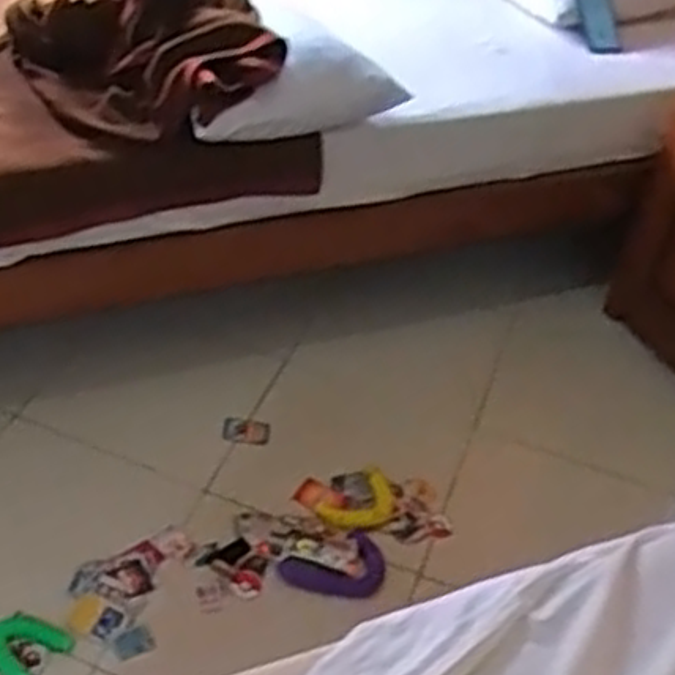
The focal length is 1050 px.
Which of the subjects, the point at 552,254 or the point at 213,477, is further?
the point at 552,254

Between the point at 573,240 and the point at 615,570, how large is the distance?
3.936 feet

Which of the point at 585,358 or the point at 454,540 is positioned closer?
the point at 454,540

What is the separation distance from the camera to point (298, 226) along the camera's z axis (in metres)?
2.02

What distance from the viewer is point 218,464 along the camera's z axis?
6.430 ft

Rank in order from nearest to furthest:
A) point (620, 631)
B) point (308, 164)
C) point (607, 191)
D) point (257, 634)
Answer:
point (620, 631), point (257, 634), point (308, 164), point (607, 191)

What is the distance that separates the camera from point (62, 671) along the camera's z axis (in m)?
1.57

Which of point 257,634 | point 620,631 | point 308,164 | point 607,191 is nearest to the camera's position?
point 620,631

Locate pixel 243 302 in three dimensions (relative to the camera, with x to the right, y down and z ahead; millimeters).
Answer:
(-190, -72, 2101)

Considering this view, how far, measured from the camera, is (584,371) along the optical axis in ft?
7.29

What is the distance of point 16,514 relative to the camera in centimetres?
174.1

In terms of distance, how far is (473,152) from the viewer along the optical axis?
2.10 metres

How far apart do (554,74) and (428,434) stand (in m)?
0.81

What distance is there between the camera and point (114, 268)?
1.88 metres

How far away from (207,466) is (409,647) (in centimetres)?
91.4

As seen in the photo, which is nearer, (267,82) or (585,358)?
(267,82)

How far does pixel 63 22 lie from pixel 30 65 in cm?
10.0

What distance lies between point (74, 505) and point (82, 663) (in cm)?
28.1

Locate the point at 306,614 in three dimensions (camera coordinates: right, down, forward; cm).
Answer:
(-5.3, 45.0, 172.9)

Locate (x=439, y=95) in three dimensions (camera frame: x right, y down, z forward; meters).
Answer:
(0.199, -0.483, 2.117)

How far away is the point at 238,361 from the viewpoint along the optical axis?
2.10 meters

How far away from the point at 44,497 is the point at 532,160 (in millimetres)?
1173

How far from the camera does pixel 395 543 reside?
185.7cm
